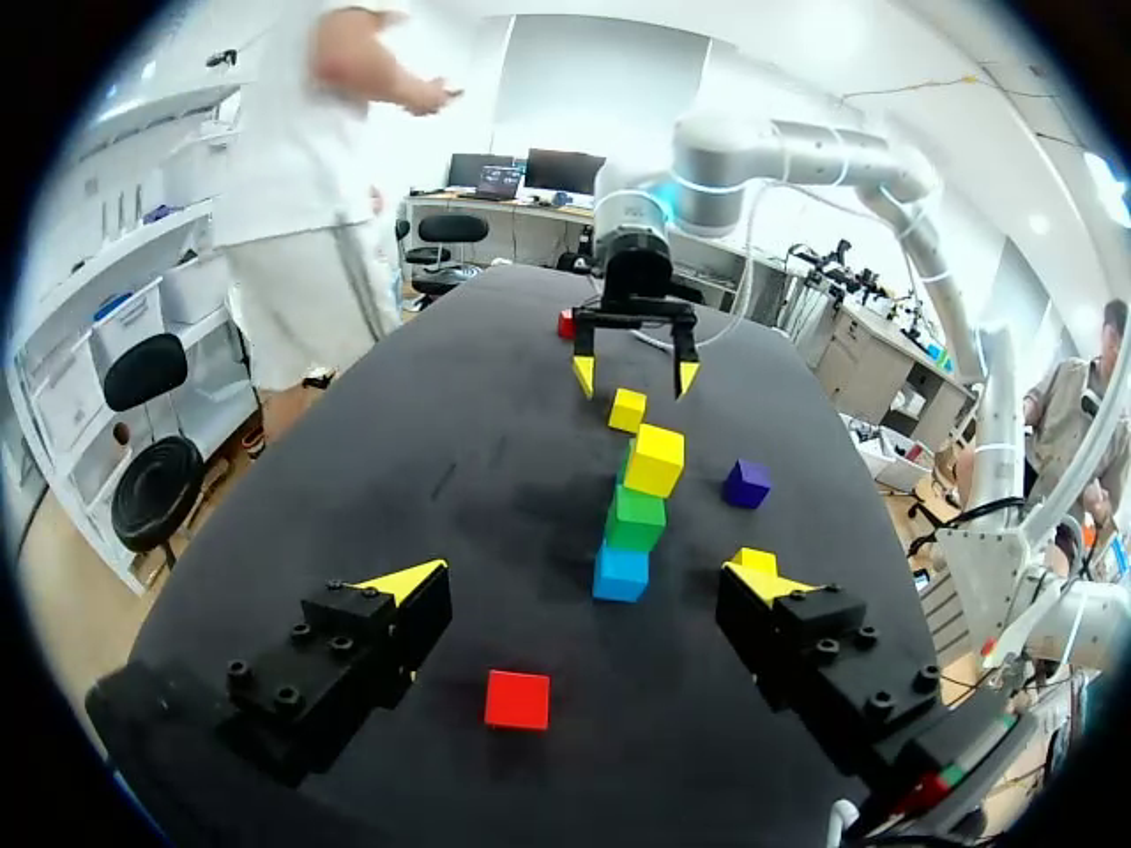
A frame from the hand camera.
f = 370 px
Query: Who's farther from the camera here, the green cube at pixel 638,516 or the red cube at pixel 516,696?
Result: Of the green cube at pixel 638,516 and the red cube at pixel 516,696, the more remote from the camera is the green cube.
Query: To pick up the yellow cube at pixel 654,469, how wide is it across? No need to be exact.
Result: Side to side, the width of the yellow cube at pixel 654,469 is about 32 mm.
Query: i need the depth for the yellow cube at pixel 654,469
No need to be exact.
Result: Seen from the camera, the yellow cube at pixel 654,469 lies at a depth of 219 mm.
